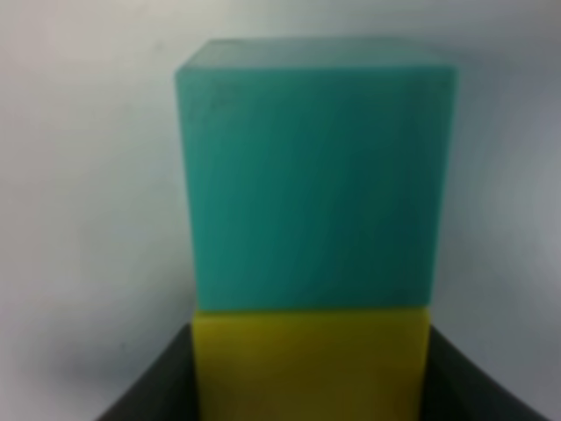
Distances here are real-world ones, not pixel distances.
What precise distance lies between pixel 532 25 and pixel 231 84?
7.4cm

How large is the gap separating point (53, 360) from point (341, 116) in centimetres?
9.8

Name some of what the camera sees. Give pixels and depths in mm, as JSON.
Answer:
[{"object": "loose yellow cube", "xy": [311, 360], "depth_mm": 102}, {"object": "loose teal cube", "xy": [315, 176], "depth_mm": 87}]

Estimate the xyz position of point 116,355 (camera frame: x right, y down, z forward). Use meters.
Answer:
(-0.033, 0.029, 0.108)

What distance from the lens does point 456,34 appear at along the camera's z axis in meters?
0.115

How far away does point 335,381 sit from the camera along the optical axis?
0.104 m

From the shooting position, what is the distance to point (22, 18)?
108 millimetres

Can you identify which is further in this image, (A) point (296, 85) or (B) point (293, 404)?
(B) point (293, 404)

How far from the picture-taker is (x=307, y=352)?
3.98 inches

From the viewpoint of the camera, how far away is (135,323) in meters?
0.131

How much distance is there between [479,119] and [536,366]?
0.055 meters

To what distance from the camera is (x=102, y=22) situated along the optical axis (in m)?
0.109

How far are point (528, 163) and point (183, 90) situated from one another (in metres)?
0.086

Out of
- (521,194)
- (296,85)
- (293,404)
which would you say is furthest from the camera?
(521,194)

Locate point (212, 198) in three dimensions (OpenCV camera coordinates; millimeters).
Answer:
(-11, -2, 87)

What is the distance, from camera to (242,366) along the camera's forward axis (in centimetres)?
10.2

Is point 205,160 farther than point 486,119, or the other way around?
point 486,119

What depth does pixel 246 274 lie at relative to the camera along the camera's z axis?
9.4cm
